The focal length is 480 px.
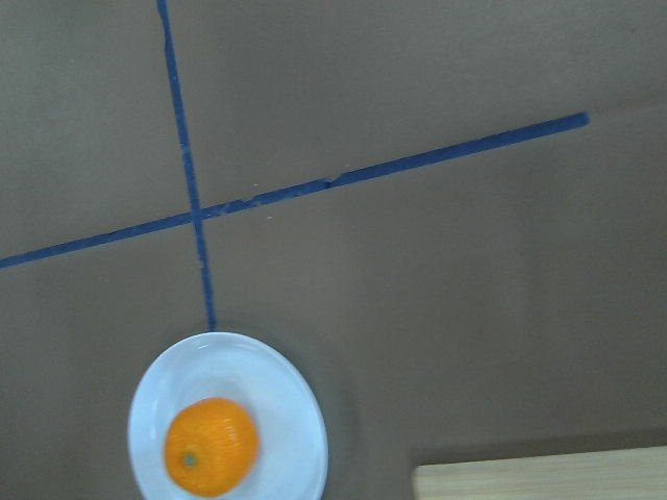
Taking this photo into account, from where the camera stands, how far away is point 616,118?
1.099ft

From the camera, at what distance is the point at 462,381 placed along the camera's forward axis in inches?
14.34

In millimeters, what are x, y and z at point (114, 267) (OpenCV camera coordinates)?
(-212, 18, 463)

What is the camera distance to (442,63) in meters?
0.371

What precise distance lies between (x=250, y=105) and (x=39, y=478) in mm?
430

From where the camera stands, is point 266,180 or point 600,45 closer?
point 600,45

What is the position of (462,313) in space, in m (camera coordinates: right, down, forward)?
(0.096, 0.049, 0.365)

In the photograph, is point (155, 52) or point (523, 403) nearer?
point (523, 403)

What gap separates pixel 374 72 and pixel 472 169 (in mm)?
111

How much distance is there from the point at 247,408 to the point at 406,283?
0.574 feet

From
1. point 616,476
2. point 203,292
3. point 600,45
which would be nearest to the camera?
point 616,476

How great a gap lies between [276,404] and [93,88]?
35.1 centimetres

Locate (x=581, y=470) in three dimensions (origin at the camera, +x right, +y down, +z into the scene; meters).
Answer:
(0.167, 0.150, 0.325)

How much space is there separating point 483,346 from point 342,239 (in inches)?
5.37

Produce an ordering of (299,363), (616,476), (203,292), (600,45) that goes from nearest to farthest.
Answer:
(616,476)
(600,45)
(299,363)
(203,292)

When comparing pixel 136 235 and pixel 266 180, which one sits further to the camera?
pixel 136 235

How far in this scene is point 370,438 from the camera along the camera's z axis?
1.259ft

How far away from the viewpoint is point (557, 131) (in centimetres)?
34.6

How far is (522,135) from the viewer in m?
0.353

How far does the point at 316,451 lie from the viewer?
0.389 m

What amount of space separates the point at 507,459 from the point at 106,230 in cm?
40.3

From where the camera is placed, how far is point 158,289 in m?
0.447

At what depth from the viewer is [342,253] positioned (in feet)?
1.291
